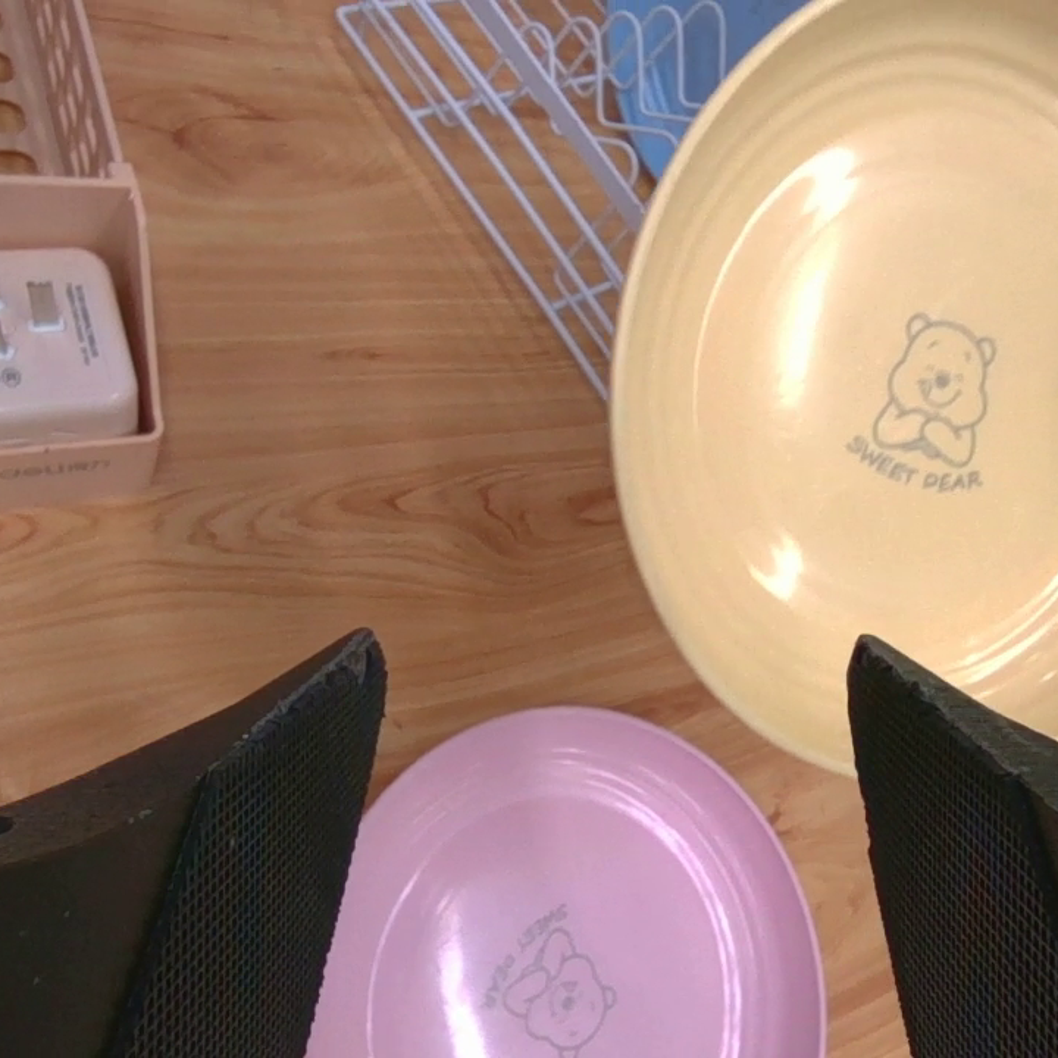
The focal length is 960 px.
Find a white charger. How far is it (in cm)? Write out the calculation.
Location: (13, 347)
Edges: (6, 250), (23, 445)
Apparent size = sqrt((23 - 6)^2 + (445 - 250)^2) = 196 px
Physical size ≈ 5.8 cm
Depth = focal length * physical size / apparent size = 960 * 5.8 / 196 = 28.4 cm
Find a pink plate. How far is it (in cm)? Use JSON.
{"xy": [570, 905], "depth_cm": 35.0}
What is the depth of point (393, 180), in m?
0.44
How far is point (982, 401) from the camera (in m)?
0.26
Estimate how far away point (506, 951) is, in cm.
33.3
